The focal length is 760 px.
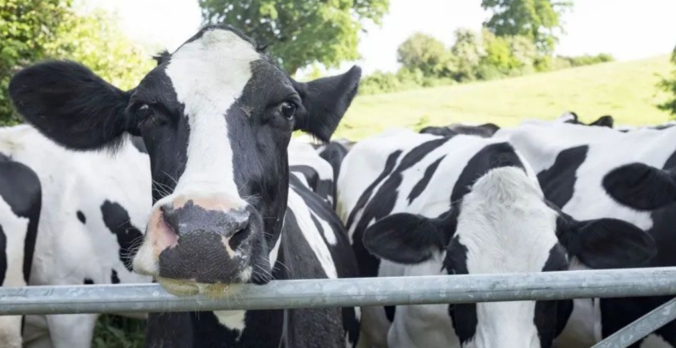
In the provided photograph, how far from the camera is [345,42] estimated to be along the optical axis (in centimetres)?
2739

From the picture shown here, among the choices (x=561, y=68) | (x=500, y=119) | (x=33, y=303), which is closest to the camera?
(x=33, y=303)

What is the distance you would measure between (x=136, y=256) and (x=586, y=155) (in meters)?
3.57

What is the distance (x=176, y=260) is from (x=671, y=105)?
43.4 ft

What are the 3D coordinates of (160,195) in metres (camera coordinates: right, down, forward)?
(-0.59, 0.07, 2.54)

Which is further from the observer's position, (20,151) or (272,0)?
(272,0)

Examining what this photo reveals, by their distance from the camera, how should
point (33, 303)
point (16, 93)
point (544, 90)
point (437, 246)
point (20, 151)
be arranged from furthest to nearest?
point (544, 90), point (20, 151), point (437, 246), point (16, 93), point (33, 303)

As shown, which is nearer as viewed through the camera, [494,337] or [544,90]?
[494,337]

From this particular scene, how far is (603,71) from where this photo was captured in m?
37.8

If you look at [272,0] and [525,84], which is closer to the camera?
[272,0]

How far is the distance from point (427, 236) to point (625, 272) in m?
1.78

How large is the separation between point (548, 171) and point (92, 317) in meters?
3.11

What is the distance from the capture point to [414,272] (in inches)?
166

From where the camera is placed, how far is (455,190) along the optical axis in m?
4.07

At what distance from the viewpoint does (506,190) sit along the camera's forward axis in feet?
11.8

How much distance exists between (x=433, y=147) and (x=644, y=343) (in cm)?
214

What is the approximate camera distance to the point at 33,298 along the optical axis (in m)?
1.84

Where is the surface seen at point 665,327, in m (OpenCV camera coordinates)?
(1.61, 0.75, 3.74)

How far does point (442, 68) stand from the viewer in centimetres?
4778

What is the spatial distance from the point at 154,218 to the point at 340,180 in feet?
16.4

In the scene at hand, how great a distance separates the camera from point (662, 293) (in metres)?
1.93

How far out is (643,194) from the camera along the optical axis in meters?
3.65

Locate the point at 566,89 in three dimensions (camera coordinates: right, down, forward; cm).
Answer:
(987, -366, 3306)
